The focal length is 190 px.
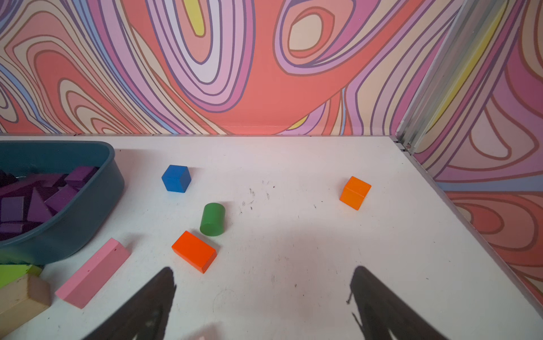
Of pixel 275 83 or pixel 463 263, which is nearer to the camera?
pixel 463 263

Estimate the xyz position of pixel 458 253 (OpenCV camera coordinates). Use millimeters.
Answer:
(252, 100, 243)

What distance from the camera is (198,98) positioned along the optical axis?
1.380ft

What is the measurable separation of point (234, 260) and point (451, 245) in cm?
28.6

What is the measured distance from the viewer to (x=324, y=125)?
1.480ft

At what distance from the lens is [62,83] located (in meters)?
0.405

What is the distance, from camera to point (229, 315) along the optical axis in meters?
0.197

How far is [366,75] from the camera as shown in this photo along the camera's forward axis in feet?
1.263

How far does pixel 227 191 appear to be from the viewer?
1.037ft

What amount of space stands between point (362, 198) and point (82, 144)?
17.03 inches

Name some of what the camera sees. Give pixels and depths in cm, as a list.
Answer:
- pink bar [92, 272]: 20.2 cm
- bin [82, 217]: 23.4 cm

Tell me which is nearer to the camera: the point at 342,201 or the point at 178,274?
the point at 178,274

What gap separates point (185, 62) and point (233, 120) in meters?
0.143

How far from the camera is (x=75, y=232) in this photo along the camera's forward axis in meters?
0.230

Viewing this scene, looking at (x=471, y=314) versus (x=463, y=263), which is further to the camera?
(x=463, y=263)

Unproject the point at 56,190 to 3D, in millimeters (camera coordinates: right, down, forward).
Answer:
(-300, 28, 277)

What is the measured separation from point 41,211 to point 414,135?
67.6 centimetres

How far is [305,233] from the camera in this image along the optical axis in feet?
0.862
